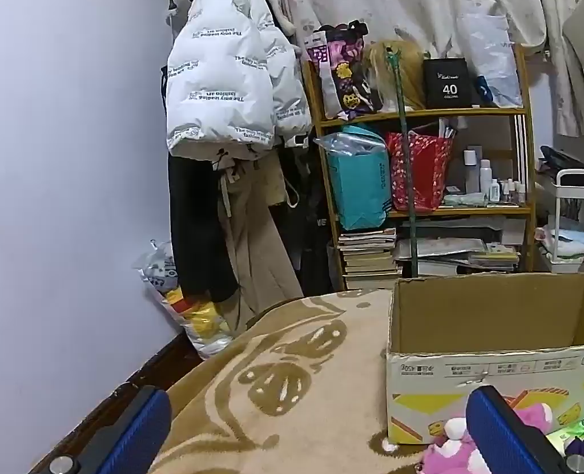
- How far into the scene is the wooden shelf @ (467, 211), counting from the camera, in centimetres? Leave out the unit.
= 103.0
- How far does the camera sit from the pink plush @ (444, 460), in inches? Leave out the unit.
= 8.5
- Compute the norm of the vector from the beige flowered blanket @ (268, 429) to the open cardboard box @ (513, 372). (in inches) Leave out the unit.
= 10.3
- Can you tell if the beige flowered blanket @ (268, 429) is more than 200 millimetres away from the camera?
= Yep
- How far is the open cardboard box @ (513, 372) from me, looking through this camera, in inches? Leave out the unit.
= 8.7
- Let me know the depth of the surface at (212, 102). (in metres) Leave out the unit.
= 0.801
